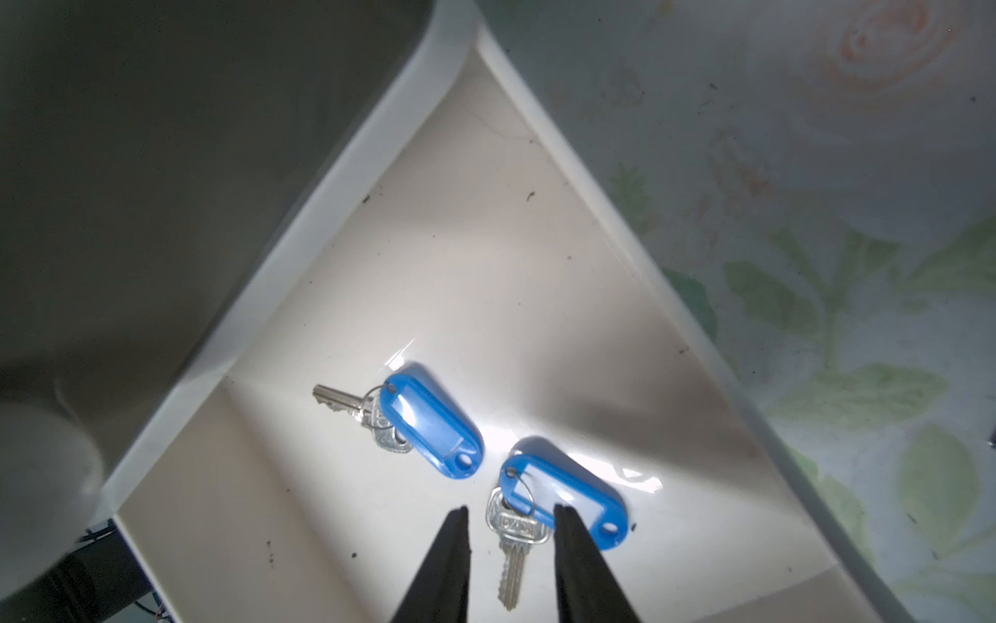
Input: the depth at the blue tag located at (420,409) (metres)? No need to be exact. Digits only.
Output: 0.14
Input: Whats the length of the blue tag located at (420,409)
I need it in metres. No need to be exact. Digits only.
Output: 0.05
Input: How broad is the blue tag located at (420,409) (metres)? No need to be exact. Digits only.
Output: 0.02
